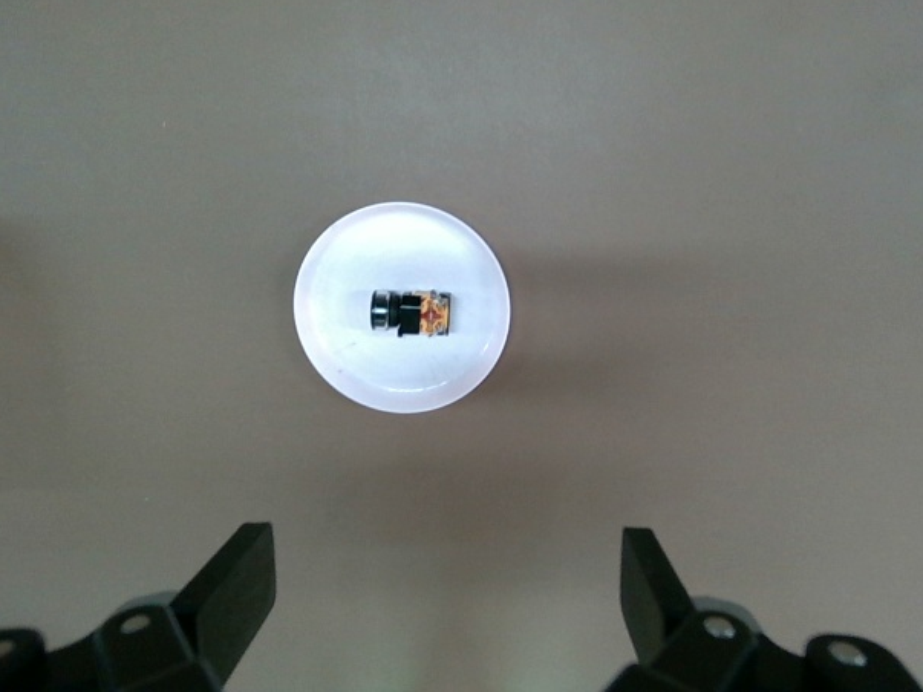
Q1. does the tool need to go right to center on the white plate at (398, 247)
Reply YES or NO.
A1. NO

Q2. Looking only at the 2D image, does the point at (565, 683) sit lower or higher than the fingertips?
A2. lower

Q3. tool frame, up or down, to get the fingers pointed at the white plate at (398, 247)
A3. up

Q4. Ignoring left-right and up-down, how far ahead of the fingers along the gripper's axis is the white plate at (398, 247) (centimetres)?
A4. 35.7 centimetres

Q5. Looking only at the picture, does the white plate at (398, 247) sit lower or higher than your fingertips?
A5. higher

